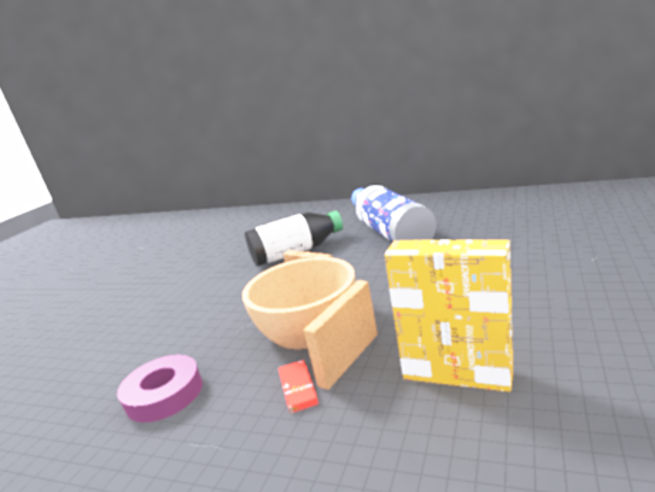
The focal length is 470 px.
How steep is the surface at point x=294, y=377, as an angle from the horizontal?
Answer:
0 degrees
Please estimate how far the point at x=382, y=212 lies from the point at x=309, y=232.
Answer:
0.11 metres
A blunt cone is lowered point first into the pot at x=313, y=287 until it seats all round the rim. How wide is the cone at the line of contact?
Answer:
0.10 metres
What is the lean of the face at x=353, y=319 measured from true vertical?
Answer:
0 degrees
